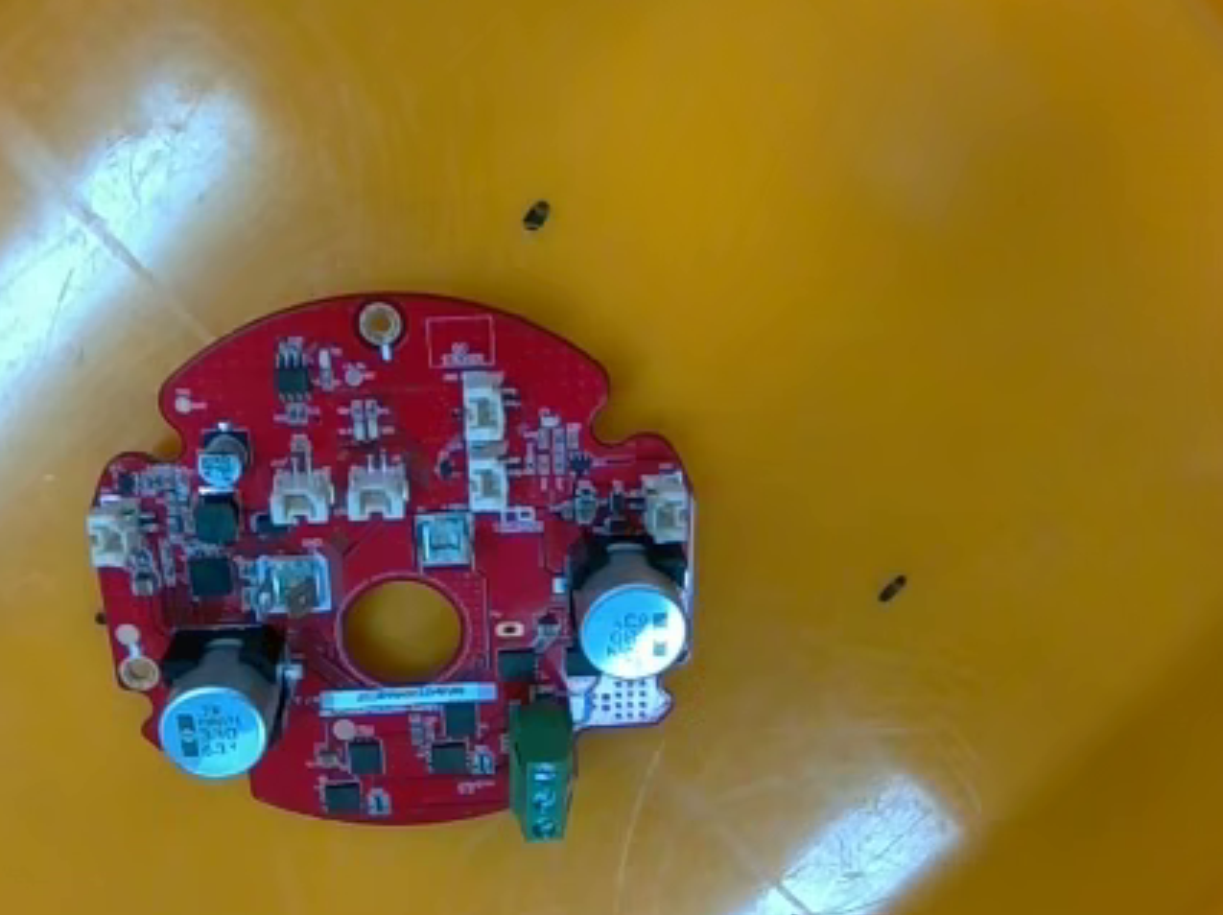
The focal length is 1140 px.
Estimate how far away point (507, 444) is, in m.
0.17
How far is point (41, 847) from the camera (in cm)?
18.8
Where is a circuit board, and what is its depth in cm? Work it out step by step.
Pixel: (234, 588)
Edge pixels: (91, 529), (690, 588)
Span in pixels = √((690 - 91)² + (588 - 529)²) = 602 px
Real span ≈ 8.9 cm
Depth = focal length × real span / span in pixels = 1140 × 8.9 / 602 = 16.9 cm
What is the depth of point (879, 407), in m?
0.18
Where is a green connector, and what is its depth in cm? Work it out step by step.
Pixel: (539, 743)
Edge pixels: (542, 700), (542, 838)
Span in pixels = 838 - 700 = 138 px
Real span ≈ 2.1 cm
Depth = focal length × real span / span in pixels = 1140 × 2.1 / 138 = 17.3 cm
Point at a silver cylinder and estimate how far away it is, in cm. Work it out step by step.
Pixel: (220, 717)
Edge pixels: (178, 764), (261, 673)
Span in pixels = √((261 - 178)² + (764 - 673)²) = 123 px
Real span ≈ 1.7 cm
Depth = focal length × real span / span in pixels = 1140 × 1.7 / 123 = 15.8 cm
